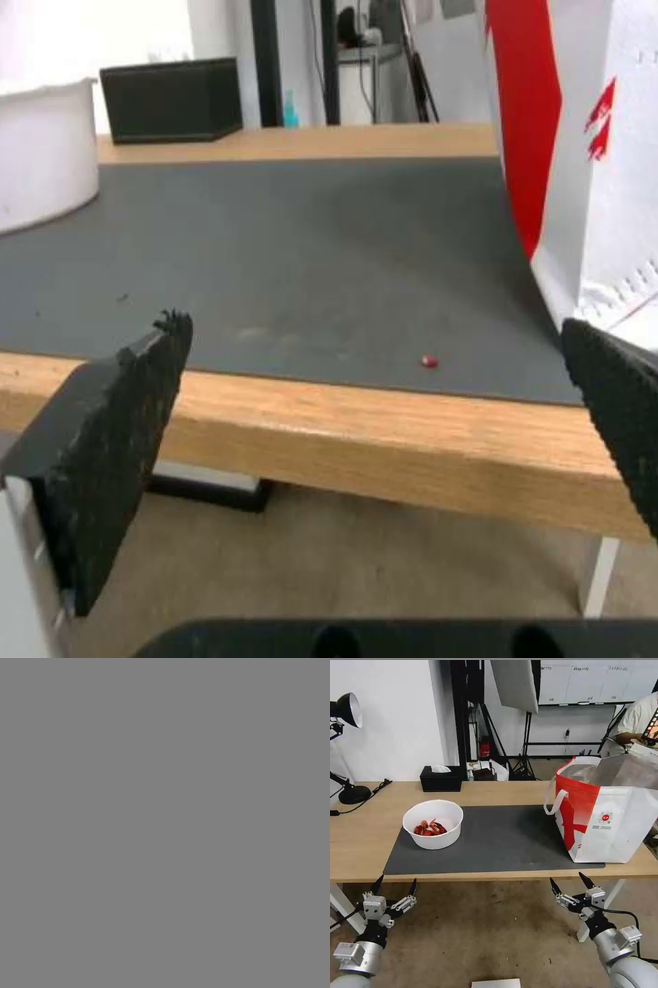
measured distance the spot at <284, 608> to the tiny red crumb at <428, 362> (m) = 0.940
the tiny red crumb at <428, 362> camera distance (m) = 0.239
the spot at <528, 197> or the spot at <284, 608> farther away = spot at <284, 608>
